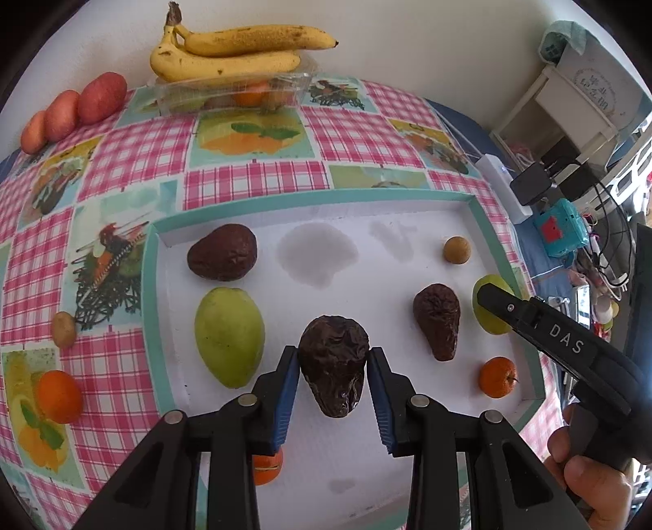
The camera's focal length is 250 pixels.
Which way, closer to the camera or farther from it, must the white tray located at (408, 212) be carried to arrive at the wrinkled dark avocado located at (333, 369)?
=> closer
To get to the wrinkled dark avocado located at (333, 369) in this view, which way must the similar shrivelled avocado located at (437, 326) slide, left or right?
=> left
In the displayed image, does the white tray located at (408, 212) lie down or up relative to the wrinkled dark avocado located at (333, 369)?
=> up
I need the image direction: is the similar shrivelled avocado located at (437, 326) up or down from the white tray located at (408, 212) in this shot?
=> down
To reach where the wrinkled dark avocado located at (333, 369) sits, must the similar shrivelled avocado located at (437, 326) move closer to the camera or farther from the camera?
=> closer
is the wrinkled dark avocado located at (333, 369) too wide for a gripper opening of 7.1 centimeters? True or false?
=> False
